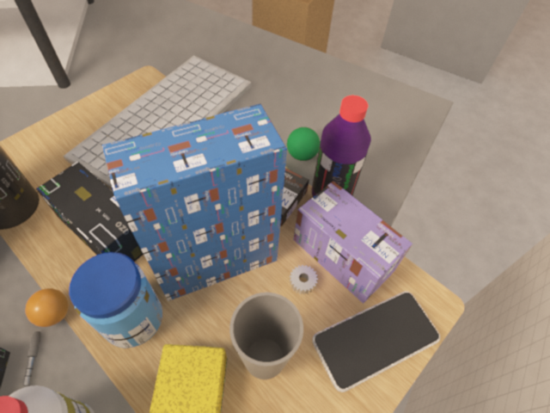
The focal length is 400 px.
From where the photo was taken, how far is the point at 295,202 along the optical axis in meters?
0.551

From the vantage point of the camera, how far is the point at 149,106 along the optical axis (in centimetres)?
65.0

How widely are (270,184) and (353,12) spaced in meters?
2.435

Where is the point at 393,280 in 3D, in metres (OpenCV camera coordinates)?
(0.152, 0.095, 0.510)

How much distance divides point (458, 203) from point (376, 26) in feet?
4.238

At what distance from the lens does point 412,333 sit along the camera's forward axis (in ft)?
1.524

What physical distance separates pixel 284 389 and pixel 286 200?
0.234m

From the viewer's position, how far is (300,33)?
168.7 cm

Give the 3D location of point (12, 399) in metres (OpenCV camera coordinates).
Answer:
(-0.200, 0.147, 0.303)

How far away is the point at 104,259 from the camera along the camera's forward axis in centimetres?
39.2

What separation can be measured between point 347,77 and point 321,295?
433 mm

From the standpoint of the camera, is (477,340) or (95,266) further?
(477,340)

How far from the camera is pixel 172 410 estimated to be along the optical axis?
385 mm

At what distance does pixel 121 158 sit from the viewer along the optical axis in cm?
32.7

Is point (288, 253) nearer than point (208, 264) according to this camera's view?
No

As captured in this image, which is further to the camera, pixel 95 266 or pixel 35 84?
pixel 35 84

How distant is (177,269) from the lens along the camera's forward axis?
16.96 inches
